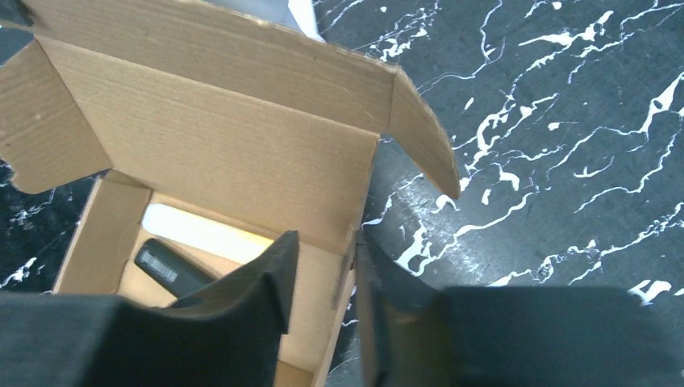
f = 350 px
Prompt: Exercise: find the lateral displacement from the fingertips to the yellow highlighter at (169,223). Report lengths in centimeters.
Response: Close to 12.0 cm to the left.

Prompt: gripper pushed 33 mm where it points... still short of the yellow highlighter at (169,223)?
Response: yes

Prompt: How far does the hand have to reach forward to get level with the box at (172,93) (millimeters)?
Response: Approximately 62 mm.

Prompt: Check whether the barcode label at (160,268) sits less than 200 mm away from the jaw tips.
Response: yes

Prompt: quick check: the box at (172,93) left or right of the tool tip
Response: Left, judging by the image.

